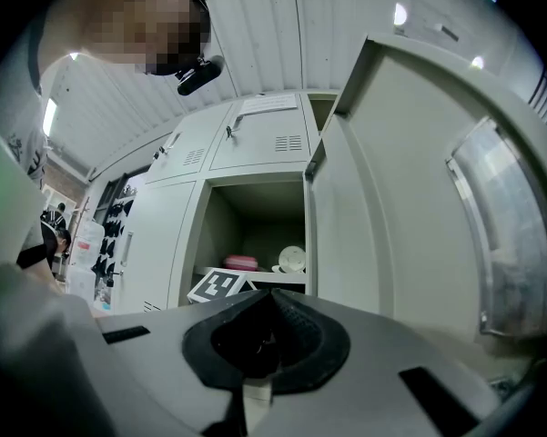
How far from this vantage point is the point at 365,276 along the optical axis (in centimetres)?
9.4

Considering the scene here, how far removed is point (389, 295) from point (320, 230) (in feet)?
0.496

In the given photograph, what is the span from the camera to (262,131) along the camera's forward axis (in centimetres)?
37.1

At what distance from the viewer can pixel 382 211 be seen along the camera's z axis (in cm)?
9.9

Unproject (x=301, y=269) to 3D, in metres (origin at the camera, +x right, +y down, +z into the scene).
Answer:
(0.085, 0.153, 0.395)

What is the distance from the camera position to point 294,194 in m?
0.407

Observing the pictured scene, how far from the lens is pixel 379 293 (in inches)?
2.97

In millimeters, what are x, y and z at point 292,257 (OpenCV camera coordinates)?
(59, 121, 413)

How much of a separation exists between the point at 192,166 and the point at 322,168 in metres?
0.354

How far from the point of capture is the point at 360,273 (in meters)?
0.100

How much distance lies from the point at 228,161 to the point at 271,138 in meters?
0.133

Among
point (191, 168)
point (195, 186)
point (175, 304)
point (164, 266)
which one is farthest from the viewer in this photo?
point (191, 168)

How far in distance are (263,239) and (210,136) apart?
49.0 cm

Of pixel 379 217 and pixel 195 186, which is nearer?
pixel 379 217

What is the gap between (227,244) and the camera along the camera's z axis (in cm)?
47.5

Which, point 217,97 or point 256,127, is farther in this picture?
point 217,97

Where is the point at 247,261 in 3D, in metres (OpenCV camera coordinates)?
(-0.076, 0.123, 0.381)

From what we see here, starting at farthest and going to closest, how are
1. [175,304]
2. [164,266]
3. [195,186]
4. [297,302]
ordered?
[195,186]
[164,266]
[175,304]
[297,302]

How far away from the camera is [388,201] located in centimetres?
9.5

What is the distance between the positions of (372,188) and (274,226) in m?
0.582

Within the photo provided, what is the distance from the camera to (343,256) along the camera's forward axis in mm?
130

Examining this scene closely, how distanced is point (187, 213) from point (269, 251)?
42.7 centimetres
